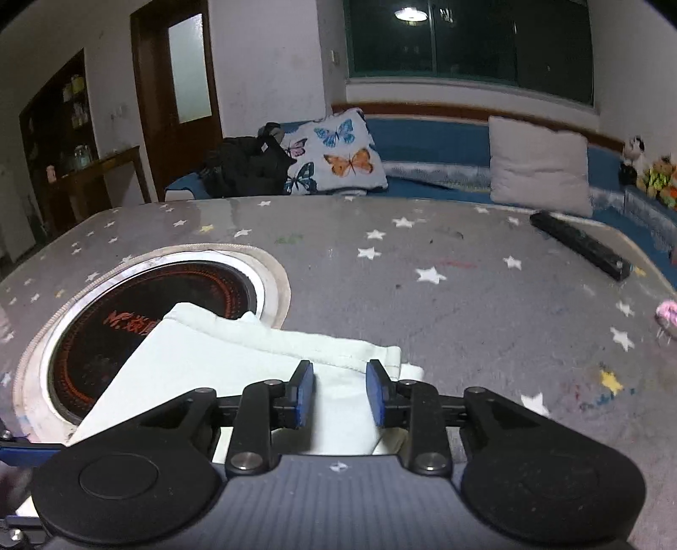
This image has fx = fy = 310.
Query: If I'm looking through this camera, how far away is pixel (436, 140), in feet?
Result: Approx. 5ft.
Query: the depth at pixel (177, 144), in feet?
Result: Approx. 8ft.
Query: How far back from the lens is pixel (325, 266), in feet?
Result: Approx. 1ft.
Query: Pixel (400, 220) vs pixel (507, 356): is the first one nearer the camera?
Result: No.
